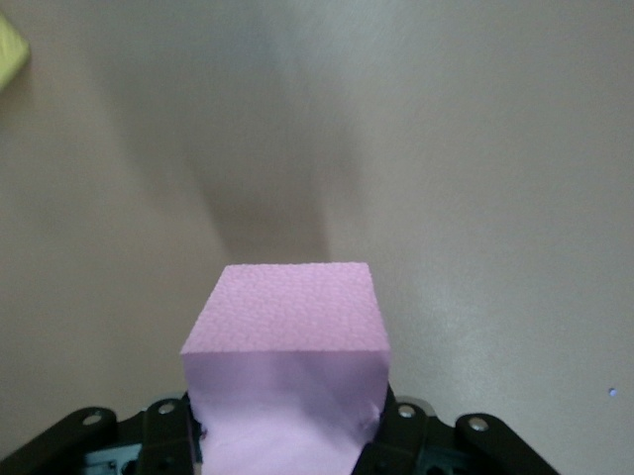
Tell me if the point at column 532, row 201 is nearer to the camera than 20 inches. Answer: Yep.
Tell me if the point at column 194, row 407 is nearer to the camera than 2.8 inches. Answer: Nope.
Tell me if the pink block located at column 285, row 371 is nearer to the camera than 3 inches. Answer: Nope.
Tell me if the point at column 86, row 443 is nearer to the camera than 2 inches. Answer: Nope.
Tell me if the point at column 203, row 248 is nearer to the camera than 20 inches. Answer: Yep.
Tell me if the point at column 52, row 285 is nearer to the camera than 20 inches. Answer: Yep.
depth from camera for the point at column 220, row 136
(in inches) Answer: 9.3
